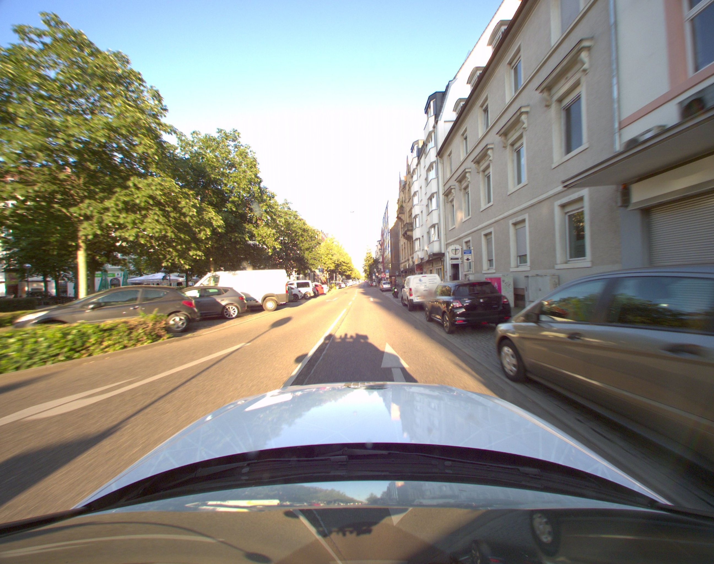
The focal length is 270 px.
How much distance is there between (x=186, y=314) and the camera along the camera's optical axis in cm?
853

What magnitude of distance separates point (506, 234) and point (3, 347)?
15.7m

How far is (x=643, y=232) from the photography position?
6458mm

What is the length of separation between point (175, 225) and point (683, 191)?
45.2 feet

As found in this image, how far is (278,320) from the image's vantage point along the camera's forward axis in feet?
37.1

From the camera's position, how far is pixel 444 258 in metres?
22.7

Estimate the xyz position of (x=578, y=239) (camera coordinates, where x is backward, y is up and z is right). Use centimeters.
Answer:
(-945, 144, 764)

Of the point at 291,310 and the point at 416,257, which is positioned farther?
the point at 416,257

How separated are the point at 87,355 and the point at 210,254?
10007 millimetres

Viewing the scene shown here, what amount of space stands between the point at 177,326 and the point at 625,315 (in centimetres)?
978

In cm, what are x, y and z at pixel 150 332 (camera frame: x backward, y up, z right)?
(-668, -129, -529)

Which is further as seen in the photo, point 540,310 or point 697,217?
point 697,217

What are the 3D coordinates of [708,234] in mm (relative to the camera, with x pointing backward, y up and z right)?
(-5309, 897, 6885)

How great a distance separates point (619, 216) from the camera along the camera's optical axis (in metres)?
7.01

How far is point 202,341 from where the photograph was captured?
722 centimetres

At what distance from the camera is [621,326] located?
228 cm

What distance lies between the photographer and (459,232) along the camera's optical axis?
1889 centimetres

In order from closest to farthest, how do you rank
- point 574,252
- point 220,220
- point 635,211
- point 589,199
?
point 635,211 → point 589,199 → point 574,252 → point 220,220

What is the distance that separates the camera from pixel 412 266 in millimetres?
36532

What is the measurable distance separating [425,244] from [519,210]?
57.3ft

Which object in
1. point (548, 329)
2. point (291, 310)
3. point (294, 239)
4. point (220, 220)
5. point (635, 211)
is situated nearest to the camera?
point (548, 329)

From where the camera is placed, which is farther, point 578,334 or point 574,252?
point 574,252

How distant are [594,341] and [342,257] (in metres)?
68.5
